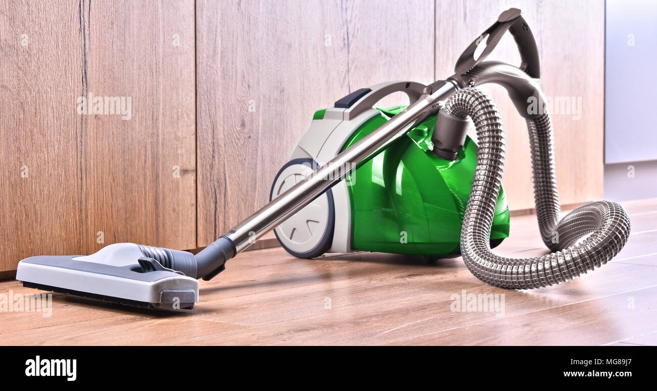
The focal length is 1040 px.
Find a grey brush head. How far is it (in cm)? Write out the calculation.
Position in the image: (118, 276)
Endpoints: (17, 269), (197, 281)
Span in pixels = sqrt((197 - 17)**2 + (281 - 269)**2) = 180 px
Actual span ~ 22.0 cm
Depth = focal length * actual span / span in pixels = 1040 * 22.0 / 180 = 127.1 cm
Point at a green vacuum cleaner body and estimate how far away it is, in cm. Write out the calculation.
Position in the image: (381, 185)
Endpoints: (278, 171), (505, 201)
Span in pixels = sqrt((505 - 278)**2 + (201 - 171)**2) = 229 px
Actual span ~ 34.8 cm
Depth = focal length * actual span / span in pixels = 1040 * 34.8 / 229 = 158.0 cm
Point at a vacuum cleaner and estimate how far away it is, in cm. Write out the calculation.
Position in the image: (384, 192)
Endpoints: (21, 279), (550, 150)
Span in pixels = sqrt((550 - 21)**2 + (279 - 150)**2) = 545 px
Actual span ~ 80.2 cm
Depth = focal length * actual span / span in pixels = 1040 * 80.2 / 545 = 153.0 cm
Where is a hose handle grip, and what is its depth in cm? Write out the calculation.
Position in the image: (494, 38)
Endpoints: (459, 57), (533, 37)
Span in pixels = sqrt((533 - 459)**2 + (57 - 37)**2) = 77 px
Actual span ~ 11.8 cm
Depth = focal length * actual span / span in pixels = 1040 * 11.8 / 77 = 159.4 cm
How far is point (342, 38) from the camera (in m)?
1.87
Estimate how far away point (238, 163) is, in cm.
172.9
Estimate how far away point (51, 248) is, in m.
1.50
